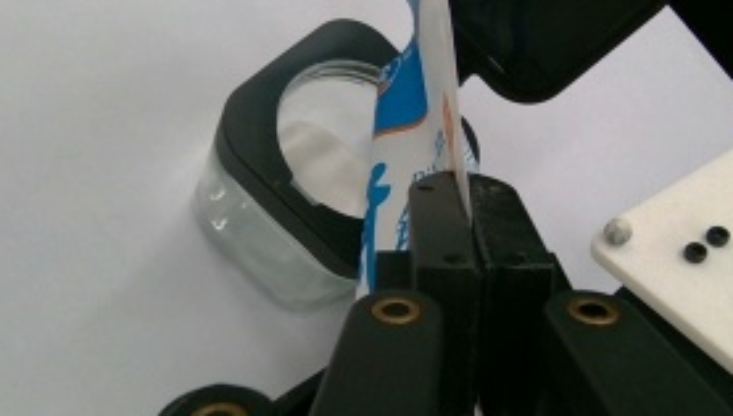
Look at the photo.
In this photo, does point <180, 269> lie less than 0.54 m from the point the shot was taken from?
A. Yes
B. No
A

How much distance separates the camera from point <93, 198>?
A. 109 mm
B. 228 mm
B

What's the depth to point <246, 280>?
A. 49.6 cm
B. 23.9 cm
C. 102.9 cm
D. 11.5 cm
B

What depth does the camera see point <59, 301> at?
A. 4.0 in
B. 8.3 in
B

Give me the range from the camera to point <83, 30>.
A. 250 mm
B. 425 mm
A

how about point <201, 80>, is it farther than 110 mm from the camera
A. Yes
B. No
A

